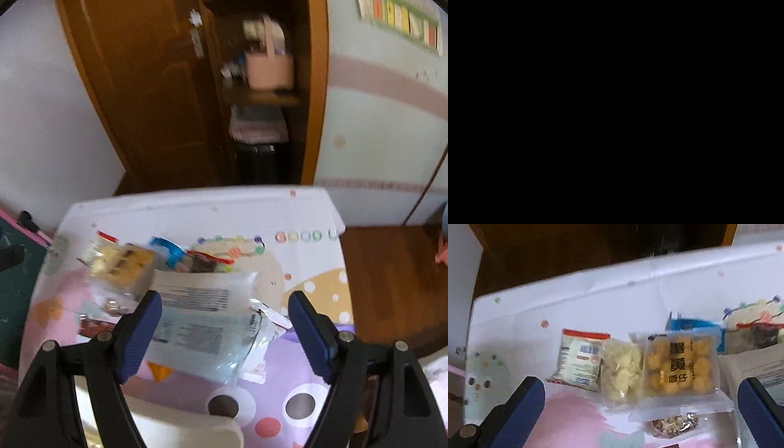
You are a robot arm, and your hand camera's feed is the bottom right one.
Side to side, the width of the pale chips bag at pixel (621, 371) is about 5.0 centimetres.
The small nut pack at pixel (673, 423) lies at a distance from the yellow pastry pack at pixel (679, 365) of about 6.8 centimetres.
The real-world length of the pale chips bag at pixel (621, 371) comes to approximately 7.6 centimetres.
